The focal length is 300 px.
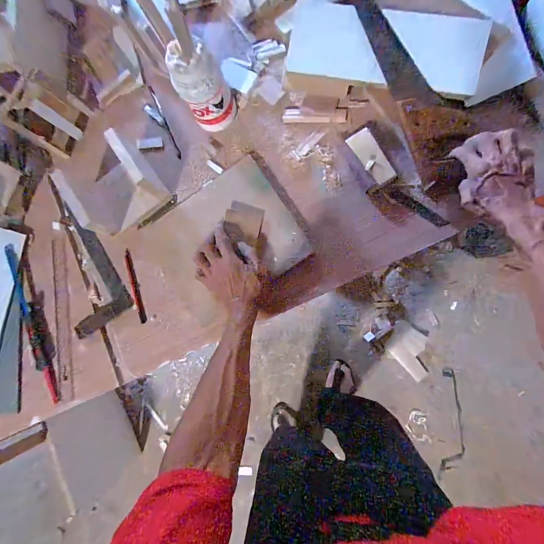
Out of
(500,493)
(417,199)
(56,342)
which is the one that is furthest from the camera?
(500,493)

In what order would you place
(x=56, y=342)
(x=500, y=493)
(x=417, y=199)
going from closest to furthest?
1. (x=417, y=199)
2. (x=56, y=342)
3. (x=500, y=493)

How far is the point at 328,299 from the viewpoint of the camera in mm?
1187

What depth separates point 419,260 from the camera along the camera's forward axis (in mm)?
1141

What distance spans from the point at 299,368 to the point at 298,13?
3.602 ft

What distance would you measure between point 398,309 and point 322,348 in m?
0.339

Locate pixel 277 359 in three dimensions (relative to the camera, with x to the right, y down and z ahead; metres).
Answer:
(0.028, 0.365, 1.241)

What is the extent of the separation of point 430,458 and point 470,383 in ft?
1.047

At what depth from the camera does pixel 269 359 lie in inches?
49.15

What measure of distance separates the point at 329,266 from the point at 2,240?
63.0 cm

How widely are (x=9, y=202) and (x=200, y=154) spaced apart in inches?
14.79

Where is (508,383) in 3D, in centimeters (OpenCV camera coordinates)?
(83.3, 39.2, 101.9)

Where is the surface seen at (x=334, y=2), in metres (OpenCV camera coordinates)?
(0.111, -0.472, 0.513)

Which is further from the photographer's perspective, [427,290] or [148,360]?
[427,290]

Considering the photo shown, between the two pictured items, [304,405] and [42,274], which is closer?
[42,274]

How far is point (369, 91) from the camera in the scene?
19.81 inches

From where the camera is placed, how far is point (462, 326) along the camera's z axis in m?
1.112

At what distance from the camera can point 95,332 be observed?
1.834 feet

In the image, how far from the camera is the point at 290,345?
4.038ft

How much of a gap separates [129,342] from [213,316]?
16.1 cm

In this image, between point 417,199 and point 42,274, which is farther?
point 42,274

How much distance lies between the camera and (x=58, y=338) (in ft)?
1.831

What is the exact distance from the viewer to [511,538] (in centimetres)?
25.4
